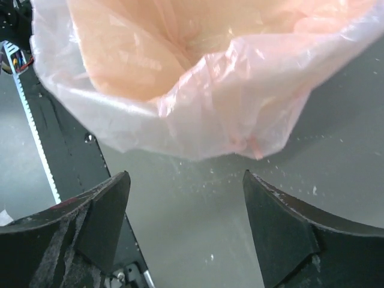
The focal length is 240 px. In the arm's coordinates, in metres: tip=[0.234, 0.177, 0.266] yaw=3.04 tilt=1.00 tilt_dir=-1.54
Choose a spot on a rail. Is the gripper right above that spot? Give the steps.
Rail: pixel (66, 150)
Where the gripper would land: (218, 175)
Offset right in the picture ≈ -0.303 m
Offset up in the picture ≈ 0.048 m
Picture right, in the arm's axes = (cos(yaw), sin(yaw)) = (cos(3.04), sin(3.04)) = (-0.995, 0.101)
Picture up, in the arm's axes = (-sin(yaw), cos(yaw)) = (-0.101, -0.995)
Move = offset right × picture right + offset up × picture up = -0.303 × (-0.995, 0.101) + 0.048 × (-0.101, -0.995) = (0.297, -0.078) m
Goal = tip + move = (0.234, 0.177) + (0.297, -0.078) = (0.531, 0.099) m
Distance to move = √(0.297² + (-0.078)²) = 0.307 m
Lined up (within 0.02 m)? 0.307 ≥ 0.02, so no
